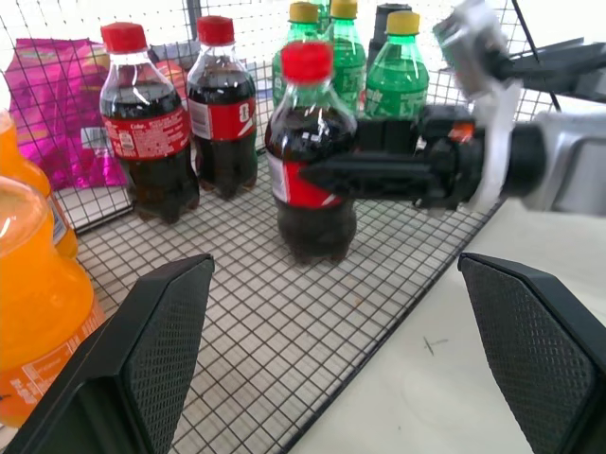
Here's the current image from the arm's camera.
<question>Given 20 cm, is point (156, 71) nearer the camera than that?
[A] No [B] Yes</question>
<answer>[A] No</answer>
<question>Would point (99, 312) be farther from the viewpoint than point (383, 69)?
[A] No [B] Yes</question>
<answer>[A] No</answer>
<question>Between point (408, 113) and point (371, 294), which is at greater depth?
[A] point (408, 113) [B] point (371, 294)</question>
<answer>[A] point (408, 113)</answer>
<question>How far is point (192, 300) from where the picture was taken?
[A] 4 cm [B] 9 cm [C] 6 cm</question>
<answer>[B] 9 cm</answer>
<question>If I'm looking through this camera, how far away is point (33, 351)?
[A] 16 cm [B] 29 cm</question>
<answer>[A] 16 cm</answer>
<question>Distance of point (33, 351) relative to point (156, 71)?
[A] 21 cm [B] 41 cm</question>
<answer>[A] 21 cm</answer>
